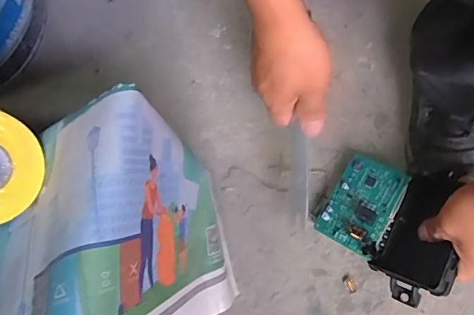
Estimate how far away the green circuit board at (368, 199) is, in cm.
46.9
